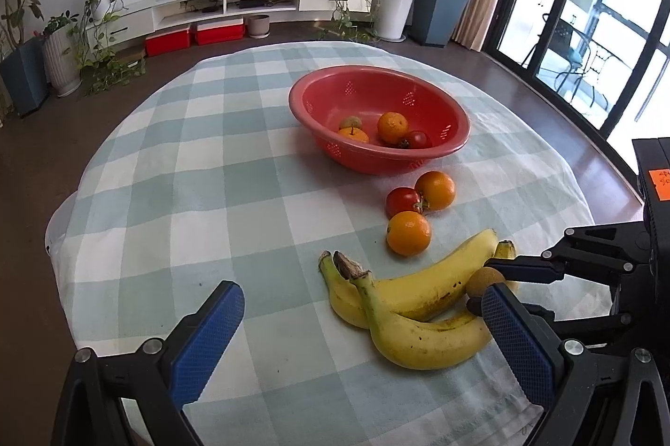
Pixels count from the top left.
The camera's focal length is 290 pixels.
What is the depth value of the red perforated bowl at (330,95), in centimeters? 34.8 centimeters or so.
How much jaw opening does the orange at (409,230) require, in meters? Best guess: 0.037 meters.
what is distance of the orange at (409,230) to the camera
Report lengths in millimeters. Somewhere near 229 millimeters.
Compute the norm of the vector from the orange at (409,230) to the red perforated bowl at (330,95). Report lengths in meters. 0.212 meters or so.
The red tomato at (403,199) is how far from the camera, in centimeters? Roughly 25.5 centimeters.
